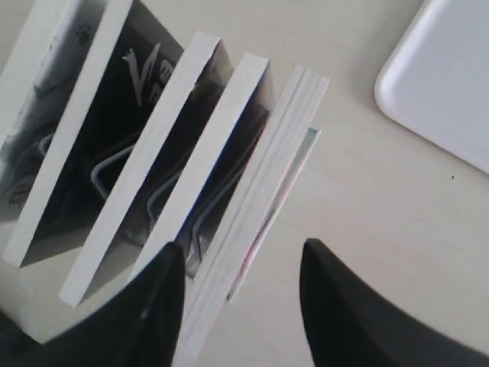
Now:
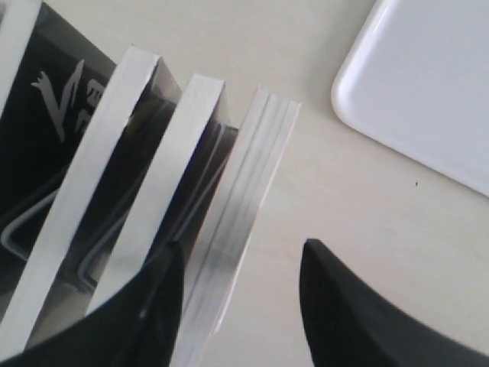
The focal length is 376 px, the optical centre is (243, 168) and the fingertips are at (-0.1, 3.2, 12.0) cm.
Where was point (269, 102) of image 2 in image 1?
[303, 77]
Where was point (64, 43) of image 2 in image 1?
[147, 30]
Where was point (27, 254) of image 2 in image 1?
[107, 194]
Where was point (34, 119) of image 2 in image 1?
[121, 86]
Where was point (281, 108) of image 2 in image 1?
[313, 83]
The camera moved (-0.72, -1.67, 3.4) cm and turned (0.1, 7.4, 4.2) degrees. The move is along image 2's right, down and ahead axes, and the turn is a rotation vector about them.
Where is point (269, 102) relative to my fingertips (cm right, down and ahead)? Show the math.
Match in image 1: (303, 77)
Lens distortion: small
Without the rotation = (303, 77) rotated by (-0.1, -7.4, -4.2) degrees = (247, 76)
Parallax in y = 76 - 102 = -26 px
Pixels from centre = 76 - 168 = -92 px
Depth = (focal length * move down - pixels from centre * move ahead) / parallax = (376 * (-1.67) - (-92) * 3.4) / (-26) = (-627.92 - (-312.8)) / (-26) = -315.12 / (-26) = 12.1 cm
Right of the camera = (x - centre x) * depth / focal length = (269 - 243) * 12.1 / 376 = 0.8 cm
Down from the camera = (y - centre y) * depth / focal length = (102 - 168) * 12.1 / 376 = -2.1 cm
From the fingertips = (right, down, depth) - fingertips = (0.8, -2.1, 12.1) - (-0.1, 3.2, 12.0) = (0.9, -5.3, 0.1) cm
Would closing now pinch that exact spot? no
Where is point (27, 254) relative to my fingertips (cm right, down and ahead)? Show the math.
Match in image 1: (107, 194)
Lens distortion: small
Without the rotation = (107, 194) rotated by (-0.1, -7.4, -4.2) degrees = (52, 208)
Parallax in y = 208 - 254 = -46 px
Pixels from centre = 208 - 168 = 40 px
Depth = (focal length * move down - pixels from centre * move ahead) / parallax = (376 * (-1.67) - 40 * 3.4) / (-46) = (-627.92 - 136) / (-46) = -763.92 / (-46) = 16.6 cm
Right of the camera ≈ -9.4 cm
Down from the camera ≈ 3.7 cm
From the fingertips = (right, down, depth) - fingertips = (-9.4, 3.7, 16.6) - (-0.1, 3.2, 12.0) = (-9.3, 0.5, 4.6) cm
Would closing now pinch that exact spot? no
